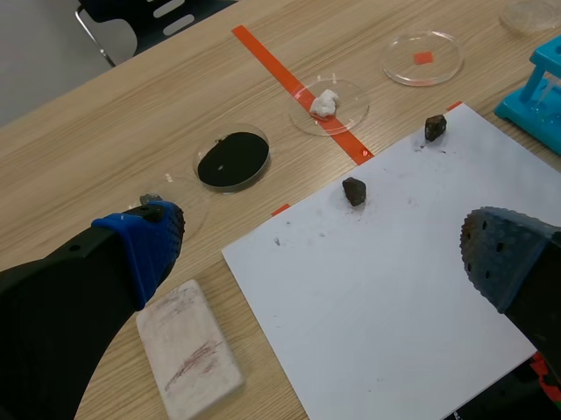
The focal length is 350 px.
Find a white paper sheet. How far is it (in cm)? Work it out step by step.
Location: (394, 290)
Edges: (356, 169), (489, 384)
Span in the image = √((489 - 356)² + (384 - 169)²) = 253 px
Physical span ≈ 21.2 cm
Distance from the camera = focal length × physical span / span in the image = 350 × 21.2 / 253 = 29.3 cm
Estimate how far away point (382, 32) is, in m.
0.453
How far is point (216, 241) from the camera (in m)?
0.342
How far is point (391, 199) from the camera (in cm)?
32.8
